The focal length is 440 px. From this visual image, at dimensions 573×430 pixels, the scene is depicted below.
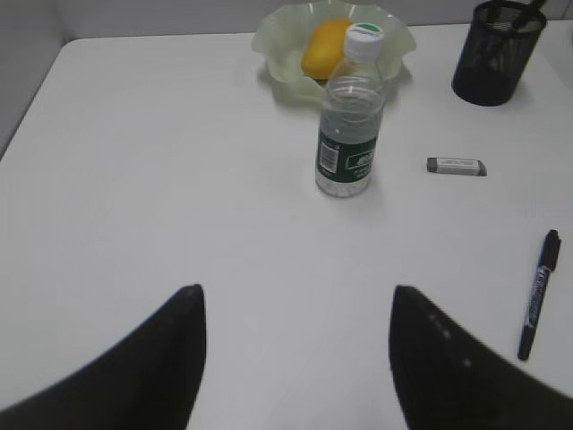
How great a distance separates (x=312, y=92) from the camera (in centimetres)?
54.6

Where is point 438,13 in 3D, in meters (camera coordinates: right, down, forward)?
(0.237, -0.290, 0.693)

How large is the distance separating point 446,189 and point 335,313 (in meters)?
0.191

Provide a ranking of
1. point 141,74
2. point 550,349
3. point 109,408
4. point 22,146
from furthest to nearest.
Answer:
point 141,74, point 22,146, point 550,349, point 109,408

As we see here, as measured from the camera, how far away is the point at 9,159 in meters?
0.502

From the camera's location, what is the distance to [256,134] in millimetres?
531

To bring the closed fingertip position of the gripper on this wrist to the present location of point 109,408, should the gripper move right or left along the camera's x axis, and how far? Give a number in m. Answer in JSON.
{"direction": "left", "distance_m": 0.029}

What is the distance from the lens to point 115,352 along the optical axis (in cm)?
8.4

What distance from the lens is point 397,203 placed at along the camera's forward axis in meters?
0.456

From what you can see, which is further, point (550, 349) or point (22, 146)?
point (22, 146)

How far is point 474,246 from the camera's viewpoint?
1.379ft

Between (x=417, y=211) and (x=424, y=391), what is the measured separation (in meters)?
0.372

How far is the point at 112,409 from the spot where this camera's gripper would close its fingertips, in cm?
6.2

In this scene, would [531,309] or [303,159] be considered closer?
[531,309]

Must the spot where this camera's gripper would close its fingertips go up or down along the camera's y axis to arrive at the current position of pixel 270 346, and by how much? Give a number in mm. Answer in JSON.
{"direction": "down", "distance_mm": 83}

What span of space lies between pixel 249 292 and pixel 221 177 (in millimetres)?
146

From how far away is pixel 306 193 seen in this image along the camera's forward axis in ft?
1.530

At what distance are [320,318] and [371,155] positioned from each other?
0.163 metres

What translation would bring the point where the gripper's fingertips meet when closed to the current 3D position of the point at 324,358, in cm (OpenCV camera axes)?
(2.7, 9.1, 23.2)

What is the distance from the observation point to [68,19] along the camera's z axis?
0.655 meters

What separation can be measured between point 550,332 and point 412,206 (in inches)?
6.34

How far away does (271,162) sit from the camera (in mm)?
498

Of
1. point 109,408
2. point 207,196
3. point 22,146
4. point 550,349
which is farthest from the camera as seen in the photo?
point 22,146

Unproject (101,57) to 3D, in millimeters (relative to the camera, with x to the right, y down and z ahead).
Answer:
(-267, -205, 642)

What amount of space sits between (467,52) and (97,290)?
1.608ft

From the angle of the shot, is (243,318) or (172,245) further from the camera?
(172,245)

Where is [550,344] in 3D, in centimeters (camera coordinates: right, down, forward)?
(21.3, 11.7, 35.9)
